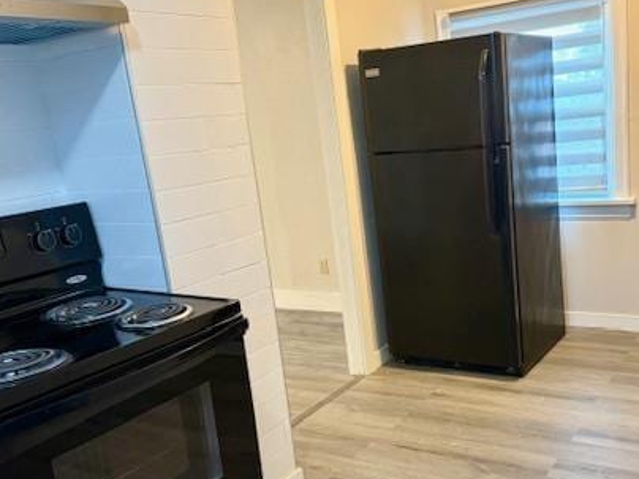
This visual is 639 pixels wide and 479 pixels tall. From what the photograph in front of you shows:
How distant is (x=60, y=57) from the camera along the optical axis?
206 cm

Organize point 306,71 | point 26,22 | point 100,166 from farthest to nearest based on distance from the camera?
1. point 306,71
2. point 100,166
3. point 26,22

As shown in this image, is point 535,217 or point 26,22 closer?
point 26,22

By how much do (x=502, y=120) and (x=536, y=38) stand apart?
0.65 metres

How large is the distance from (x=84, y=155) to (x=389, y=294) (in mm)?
1851

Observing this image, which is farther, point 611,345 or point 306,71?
point 306,71

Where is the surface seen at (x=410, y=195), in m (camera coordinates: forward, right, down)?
(3.36, 0.44, -0.21)

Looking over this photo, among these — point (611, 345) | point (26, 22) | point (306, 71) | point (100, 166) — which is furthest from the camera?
point (306, 71)

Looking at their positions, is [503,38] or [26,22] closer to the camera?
[26,22]

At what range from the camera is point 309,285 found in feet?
16.5

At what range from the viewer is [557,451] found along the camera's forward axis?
2566 mm

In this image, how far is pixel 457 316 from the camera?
334 centimetres

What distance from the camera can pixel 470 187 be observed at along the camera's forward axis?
3.16 meters

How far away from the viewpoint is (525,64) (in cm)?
324

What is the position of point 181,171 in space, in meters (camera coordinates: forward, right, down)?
(2.05, -0.39, -0.19)

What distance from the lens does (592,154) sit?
3.67 metres

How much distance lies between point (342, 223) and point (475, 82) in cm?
94

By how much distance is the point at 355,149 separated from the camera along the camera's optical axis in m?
3.51

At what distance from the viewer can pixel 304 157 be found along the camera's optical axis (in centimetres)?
479

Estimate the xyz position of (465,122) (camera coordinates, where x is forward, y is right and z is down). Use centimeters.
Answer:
(311, 66, -53)

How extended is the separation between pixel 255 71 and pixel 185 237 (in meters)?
2.99

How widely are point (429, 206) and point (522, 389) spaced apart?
0.97 metres

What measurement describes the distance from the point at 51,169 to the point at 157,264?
453 millimetres
